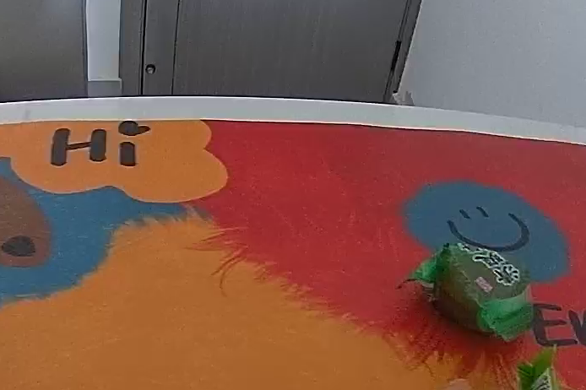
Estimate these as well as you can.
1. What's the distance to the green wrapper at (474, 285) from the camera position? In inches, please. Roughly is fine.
Somewhere near 10 inches.
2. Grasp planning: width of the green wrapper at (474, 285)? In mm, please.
Somewhere near 33 millimetres.
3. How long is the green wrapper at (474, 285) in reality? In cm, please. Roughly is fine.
About 5 centimetres.
